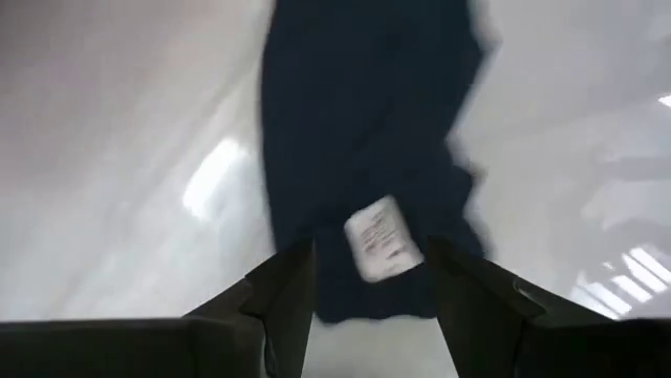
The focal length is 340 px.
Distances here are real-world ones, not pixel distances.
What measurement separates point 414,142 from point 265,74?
134 millimetres

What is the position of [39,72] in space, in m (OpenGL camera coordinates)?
(-0.210, 0.084, -0.236)

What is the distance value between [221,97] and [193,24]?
0.06 m

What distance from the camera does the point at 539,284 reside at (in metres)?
0.31

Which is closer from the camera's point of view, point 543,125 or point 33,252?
point 33,252

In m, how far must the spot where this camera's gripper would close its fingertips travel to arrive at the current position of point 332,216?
0.16

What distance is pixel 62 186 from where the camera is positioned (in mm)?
233

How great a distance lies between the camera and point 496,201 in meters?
0.31

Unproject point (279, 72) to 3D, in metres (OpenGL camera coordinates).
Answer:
(-0.047, 0.095, -0.272)

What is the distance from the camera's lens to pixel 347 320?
26.5 centimetres

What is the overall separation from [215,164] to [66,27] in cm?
14.3

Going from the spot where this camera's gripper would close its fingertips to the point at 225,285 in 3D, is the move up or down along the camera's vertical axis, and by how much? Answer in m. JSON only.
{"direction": "down", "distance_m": 0.049}

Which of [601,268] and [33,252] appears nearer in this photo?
[33,252]

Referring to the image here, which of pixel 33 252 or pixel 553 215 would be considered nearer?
pixel 33 252

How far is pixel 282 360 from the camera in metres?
0.07

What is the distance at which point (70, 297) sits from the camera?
0.23m

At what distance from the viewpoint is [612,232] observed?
0.33m

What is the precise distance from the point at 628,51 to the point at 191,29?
42.8cm

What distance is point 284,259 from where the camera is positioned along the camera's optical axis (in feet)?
0.28

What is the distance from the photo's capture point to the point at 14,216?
0.741ft

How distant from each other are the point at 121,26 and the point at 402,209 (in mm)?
257

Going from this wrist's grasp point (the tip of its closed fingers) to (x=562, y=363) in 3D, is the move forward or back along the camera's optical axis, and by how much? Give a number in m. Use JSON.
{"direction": "back", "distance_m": 0.061}

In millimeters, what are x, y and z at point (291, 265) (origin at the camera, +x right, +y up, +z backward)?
(-11, -18, -82)

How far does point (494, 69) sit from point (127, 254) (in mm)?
348

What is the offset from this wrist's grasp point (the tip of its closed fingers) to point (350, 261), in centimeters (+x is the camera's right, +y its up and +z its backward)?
(0.0, -3.6, -15.8)
